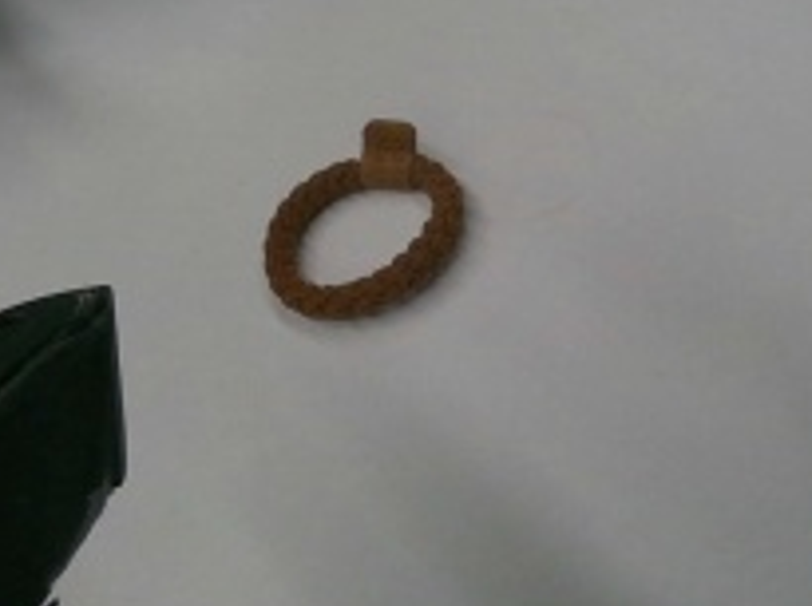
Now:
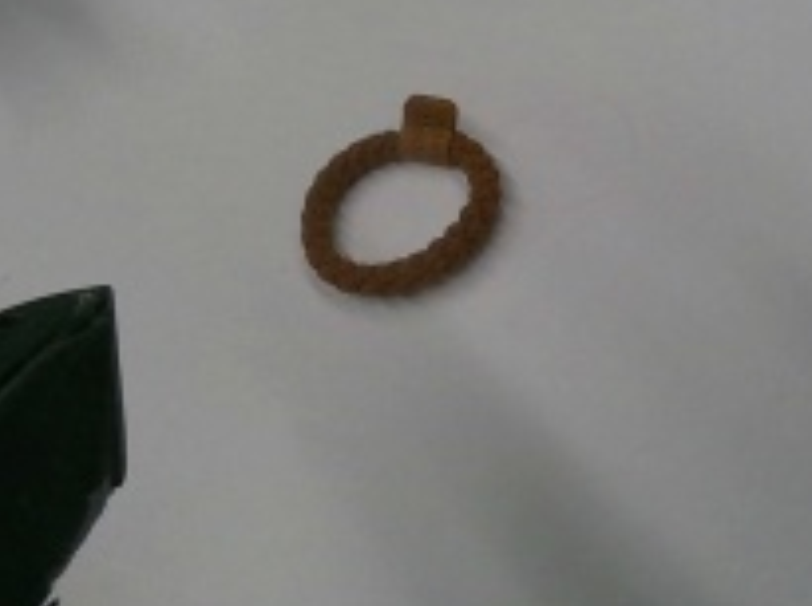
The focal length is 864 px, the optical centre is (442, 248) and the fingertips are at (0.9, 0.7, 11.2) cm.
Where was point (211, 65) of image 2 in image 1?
[173, 118]
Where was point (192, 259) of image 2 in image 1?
[153, 298]
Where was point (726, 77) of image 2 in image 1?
[686, 88]
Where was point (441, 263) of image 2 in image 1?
[405, 278]
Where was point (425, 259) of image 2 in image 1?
[389, 275]
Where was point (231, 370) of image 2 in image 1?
[193, 402]
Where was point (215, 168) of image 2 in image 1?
[177, 211]
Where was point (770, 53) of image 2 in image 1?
[729, 64]
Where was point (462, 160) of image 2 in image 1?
[423, 181]
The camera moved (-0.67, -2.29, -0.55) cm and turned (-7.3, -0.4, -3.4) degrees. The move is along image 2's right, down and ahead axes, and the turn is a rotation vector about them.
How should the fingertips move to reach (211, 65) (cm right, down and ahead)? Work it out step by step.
In image 1: (173, 118)
Lens distortion: small
Corrected for the turn = (173, 118) rotated by (7.3, 0.4, 3.4) degrees = (184, -13)
Shift in y = -13 - 65 = -78 px
Pixels from centre = -13 - 248 = -261 px
Depth = (focal length * move down - pixels from centre * move ahead) / shift = (864 * (-2.29) - (-261) * (-0.55)) / (-78) = (-1978.56 - 143.55) / (-78) = -2122.11 / (-78) = 27.2 cm
Right of the camera = (x - centre x) * depth / focal length = (211 - 442) * 27.2 / 864 = -7.3 cm
Down from the camera = (y - centre y) * depth / focal length = (65 - 248) * 27.2 / 864 = -5.8 cm
From the fingertips = (right, down, depth) - fingertips = (-7.3, -5.8, 27.2) - (0.9, 0.7, 11.2) = (-8.2, -6.5, 16.0) cm
Between the fingers? no
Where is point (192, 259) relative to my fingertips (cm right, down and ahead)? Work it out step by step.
In image 1: (153, 298)
Lens distortion: small
Corrected for the turn = (153, 298) rotated by (7.3, 0.4, 3.4) degrees = (160, 171)
Shift in y = 171 - 259 = -88 px
Pixels from centre = 171 - 248 = -77 px
Depth = (focal length * move down - pixels from centre * move ahead) / shift = (864 * (-2.29) - (-77) * (-0.55)) / (-88) = (-1978.56 - 42.35) / (-88) = -2020.91 / (-88) = 23.0 cm
Right of the camera = (x - centre x) * depth / focal length = (192 - 442) * 23.0 / 864 = -6.7 cm
Down from the camera = (y - centre y) * depth / focal length = (259 - 248) * 23.0 / 864 = 0.3 cm
From the fingertips = (right, down, depth) - fingertips = (-6.7, 0.3, 23.0) - (0.9, 0.7, 11.2) = (-7.6, -0.4, 11.8) cm
Between the fingers? no
